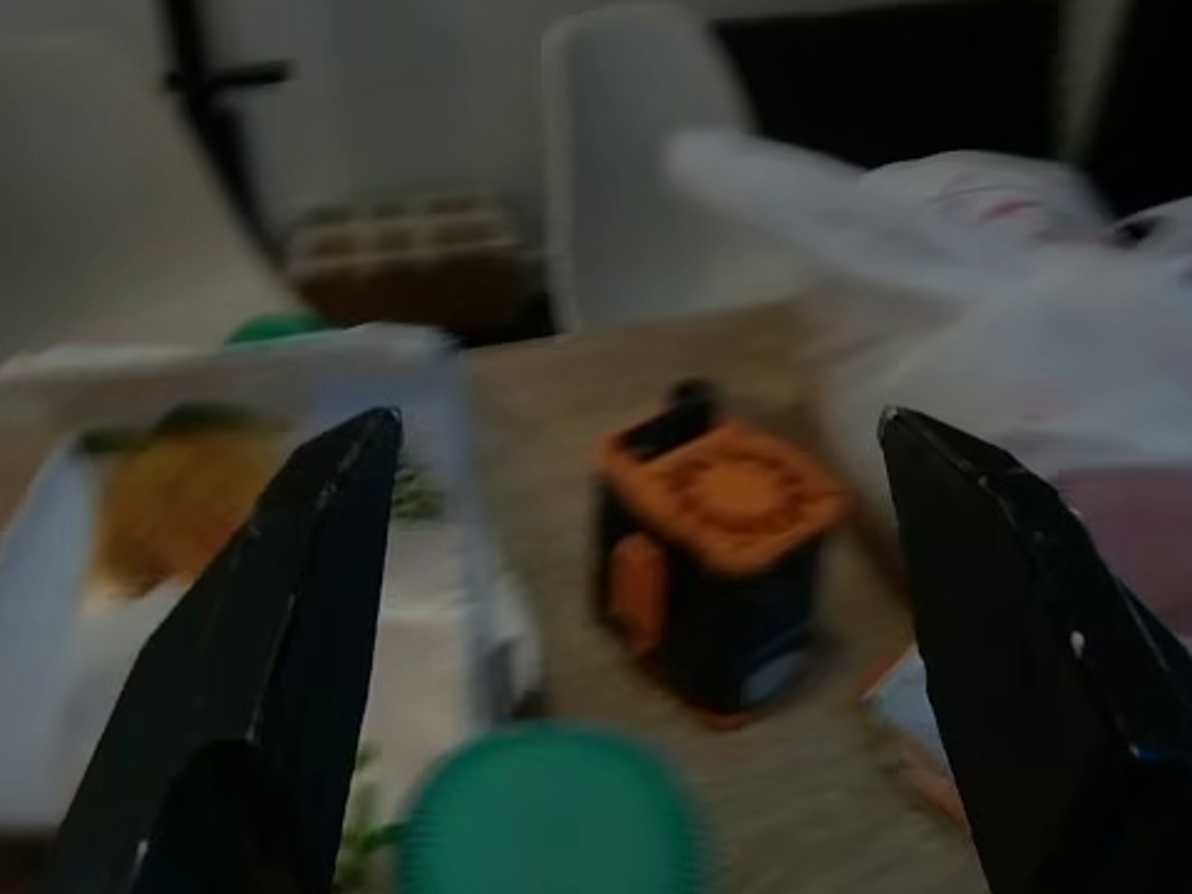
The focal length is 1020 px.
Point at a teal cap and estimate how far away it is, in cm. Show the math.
Position in the image: (550, 830)
Edges: (406, 825), (701, 825)
Span in the image = 701 - 406 = 295 px
Real span ~ 3.0 cm
Depth = focal length * real span / span in the image = 1020 * 3.0 / 295 = 10.4 cm
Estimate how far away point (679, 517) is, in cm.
33.9
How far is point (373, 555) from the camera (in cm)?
10.3
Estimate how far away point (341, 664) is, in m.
0.09
